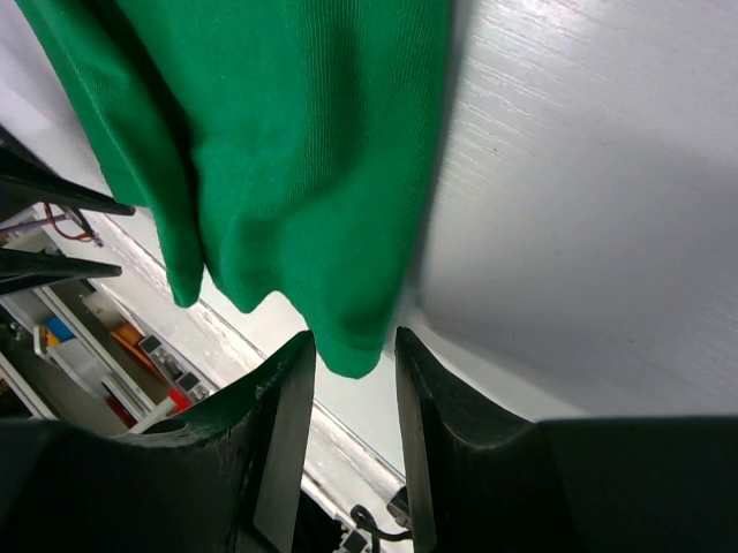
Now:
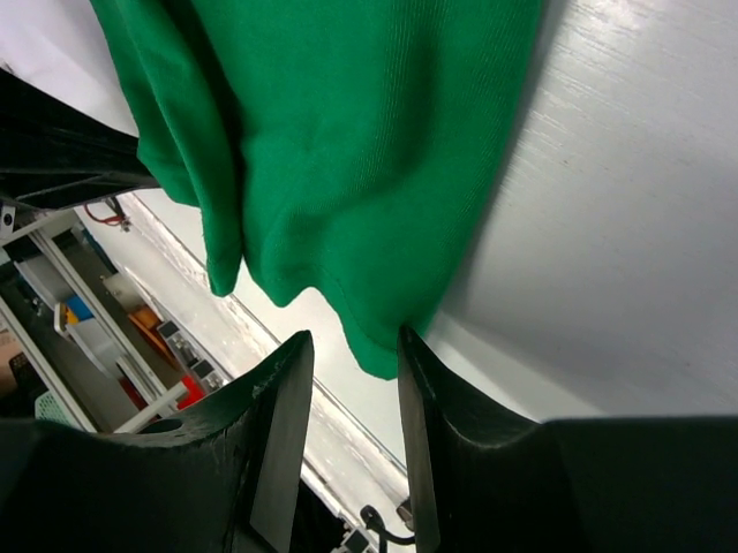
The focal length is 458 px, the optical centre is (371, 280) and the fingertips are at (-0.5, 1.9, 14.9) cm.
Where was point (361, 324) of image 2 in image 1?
[324, 324]
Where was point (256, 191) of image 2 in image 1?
[208, 199]
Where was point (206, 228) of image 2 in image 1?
[163, 239]
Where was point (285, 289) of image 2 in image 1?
[248, 295]
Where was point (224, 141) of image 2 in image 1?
[172, 150]
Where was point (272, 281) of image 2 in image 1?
[234, 288]
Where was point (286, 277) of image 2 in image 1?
[248, 282]
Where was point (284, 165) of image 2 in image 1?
[231, 171]
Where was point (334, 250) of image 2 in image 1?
[292, 252]
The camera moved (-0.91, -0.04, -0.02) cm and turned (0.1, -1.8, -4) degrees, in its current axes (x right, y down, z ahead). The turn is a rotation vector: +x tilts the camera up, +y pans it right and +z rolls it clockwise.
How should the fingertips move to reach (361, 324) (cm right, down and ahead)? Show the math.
Same point in image 1: (324, 324)
Lens distortion: small
Without the rotation = (324, 324) rotated by (-0.1, 1.8, 4) degrees = (336, 322)
Disparity in x = 336 - 361 = -25 px
Pixels from centre = 336 - 371 = -35 px
Depth = (focal length × move right - pixels from centre × move ahead) / disparity = (458 × (-0.91) - (-35) × (-0.02)) / (-25) = (-416.78 - 0.7) / (-25) = -417.48 / (-25) = 16.7 cm
Right of the camera = (x - centre x) × depth / focal length = (361 - 371) × 16.7 / 458 = -0.4 cm
Down from the camera = (y - centre y) × depth / focal length = (324 - 280) × 16.7 / 458 = 1.6 cm
From the fingertips = (right, down, depth) - fingertips = (-0.4, 1.6, 16.7) - (-0.5, 1.9, 14.9) = (0.1, -0.3, 1.8) cm
Is that point where the fingertips would close? maybe
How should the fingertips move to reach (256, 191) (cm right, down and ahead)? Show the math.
Same point in image 1: (208, 199)
Lens distortion: small
Without the rotation = (208, 199) rotated by (-0.1, 1.8, 4) degrees = (230, 190)
Disparity in x = 230 - 256 = -26 px
Pixels from centre = 230 - 371 = -141 px
Depth = (focal length × move right - pixels from centre × move ahead) / disparity = (458 × (-0.91) - (-141) × (-0.02)) / (-26) = (-416.78 - 2.82) / (-26) = -419.6 / (-26) = 16.1 cm
Right of the camera = (x - centre x) × depth / focal length = (256 - 371) × 16.1 / 458 = -4.0 cm
Down from the camera = (y - centre y) × depth / focal length = (191 - 280) × 16.1 / 458 = -3.1 cm
From the fingertips = (right, down, depth) - fingertips = (-4.0, -3.1, 16.1) - (-0.5, 1.9, 14.9) = (-3.5, -5.0, 1.2) cm
Is that point where the fingertips would close? no
